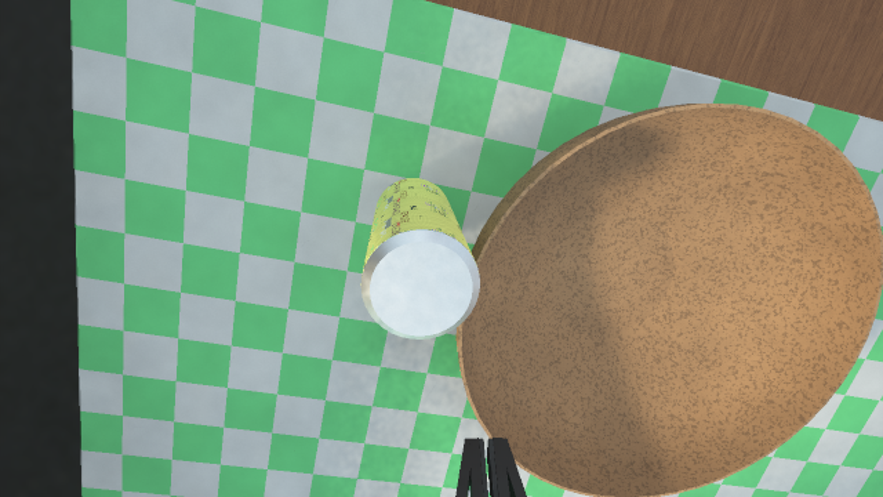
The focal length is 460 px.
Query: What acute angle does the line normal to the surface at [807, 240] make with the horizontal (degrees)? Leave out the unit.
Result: 33
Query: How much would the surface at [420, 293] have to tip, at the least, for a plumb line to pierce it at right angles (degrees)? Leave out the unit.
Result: 0
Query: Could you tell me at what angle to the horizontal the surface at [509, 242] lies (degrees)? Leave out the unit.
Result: 34
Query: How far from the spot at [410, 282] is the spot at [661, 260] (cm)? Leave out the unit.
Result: 23.9
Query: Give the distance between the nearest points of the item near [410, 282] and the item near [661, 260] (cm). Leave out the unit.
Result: 0.4
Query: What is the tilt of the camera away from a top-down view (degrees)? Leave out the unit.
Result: 19
